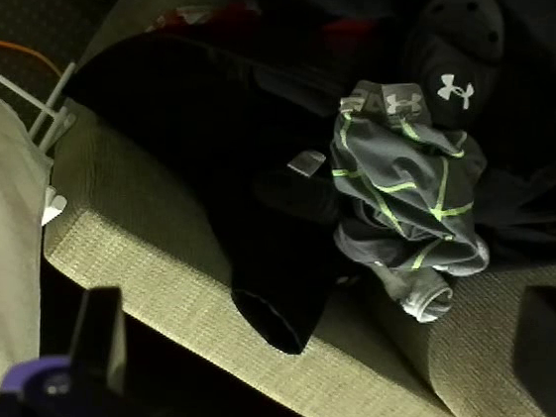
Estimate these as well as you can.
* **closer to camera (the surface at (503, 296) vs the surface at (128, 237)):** the surface at (128, 237)
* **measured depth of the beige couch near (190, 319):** 35.0 inches
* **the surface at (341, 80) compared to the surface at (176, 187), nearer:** the surface at (341, 80)
